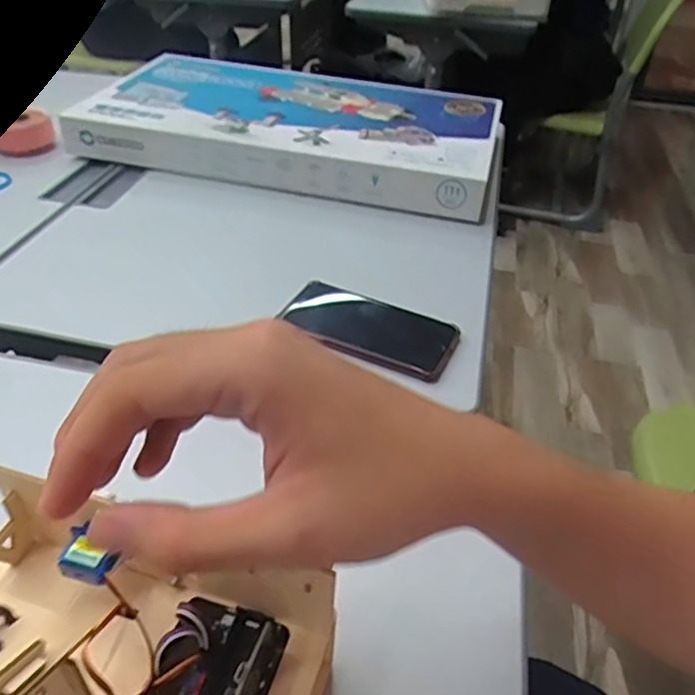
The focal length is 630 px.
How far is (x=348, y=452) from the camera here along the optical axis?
0.203 meters

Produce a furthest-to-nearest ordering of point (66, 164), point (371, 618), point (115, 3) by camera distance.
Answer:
point (115, 3) → point (66, 164) → point (371, 618)

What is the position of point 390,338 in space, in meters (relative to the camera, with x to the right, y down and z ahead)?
(0.040, -0.009, 0.574)

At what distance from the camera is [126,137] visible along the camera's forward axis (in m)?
0.780

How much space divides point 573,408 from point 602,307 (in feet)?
1.345

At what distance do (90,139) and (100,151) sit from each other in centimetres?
1.8

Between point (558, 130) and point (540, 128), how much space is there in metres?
0.059

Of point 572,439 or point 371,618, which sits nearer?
point 371,618

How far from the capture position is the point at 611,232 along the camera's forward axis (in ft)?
6.151

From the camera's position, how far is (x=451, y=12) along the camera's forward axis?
1.476 metres

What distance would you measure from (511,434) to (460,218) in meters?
0.521

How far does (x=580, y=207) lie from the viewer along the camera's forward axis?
200.1cm

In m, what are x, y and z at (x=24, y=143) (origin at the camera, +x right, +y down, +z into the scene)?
(-0.429, -0.271, 0.833)

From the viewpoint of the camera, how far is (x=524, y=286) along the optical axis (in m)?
1.718

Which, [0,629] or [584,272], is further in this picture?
[584,272]

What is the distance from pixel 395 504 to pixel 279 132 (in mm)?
666

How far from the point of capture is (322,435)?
0.663 feet

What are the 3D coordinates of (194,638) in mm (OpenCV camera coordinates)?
(-73, 139, 301)

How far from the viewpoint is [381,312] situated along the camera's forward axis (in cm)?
59.5

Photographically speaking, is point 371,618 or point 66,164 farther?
point 66,164

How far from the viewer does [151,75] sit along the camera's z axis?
89.7cm

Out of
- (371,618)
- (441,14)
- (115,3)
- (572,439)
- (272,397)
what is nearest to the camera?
(272,397)

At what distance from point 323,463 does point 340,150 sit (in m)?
0.625
